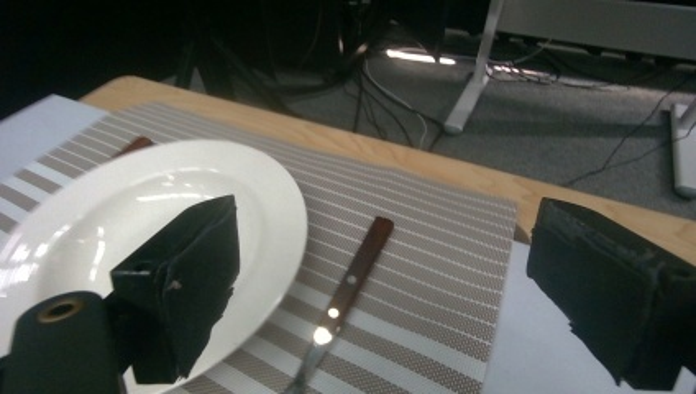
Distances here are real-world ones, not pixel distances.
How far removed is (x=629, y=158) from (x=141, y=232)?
1491 mm

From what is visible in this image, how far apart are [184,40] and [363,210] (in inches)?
49.02

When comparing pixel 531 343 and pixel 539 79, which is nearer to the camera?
pixel 531 343

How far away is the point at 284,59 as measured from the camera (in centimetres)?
144.0

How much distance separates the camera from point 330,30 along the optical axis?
1390mm

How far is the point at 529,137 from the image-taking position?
132.9 cm

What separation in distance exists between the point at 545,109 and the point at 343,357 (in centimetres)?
153.4

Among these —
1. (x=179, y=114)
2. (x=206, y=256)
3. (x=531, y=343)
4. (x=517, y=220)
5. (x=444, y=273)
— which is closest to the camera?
(x=206, y=256)

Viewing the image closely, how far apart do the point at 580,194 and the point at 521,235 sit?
9.3 cm

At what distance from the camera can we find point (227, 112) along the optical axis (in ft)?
1.451

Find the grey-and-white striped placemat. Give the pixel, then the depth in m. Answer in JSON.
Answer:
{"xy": [425, 271], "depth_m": 0.259}

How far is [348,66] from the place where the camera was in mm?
1630

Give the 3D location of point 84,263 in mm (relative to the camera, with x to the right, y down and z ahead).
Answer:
(-194, 49, 261)

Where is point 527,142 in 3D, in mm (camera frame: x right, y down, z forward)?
(665, -202, 1312)

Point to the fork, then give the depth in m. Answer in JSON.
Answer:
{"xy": [345, 299], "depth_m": 0.239}

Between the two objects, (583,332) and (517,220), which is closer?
(583,332)

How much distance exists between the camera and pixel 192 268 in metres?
0.069

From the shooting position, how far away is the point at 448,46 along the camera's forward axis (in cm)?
182.3

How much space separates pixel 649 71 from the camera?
1597 mm
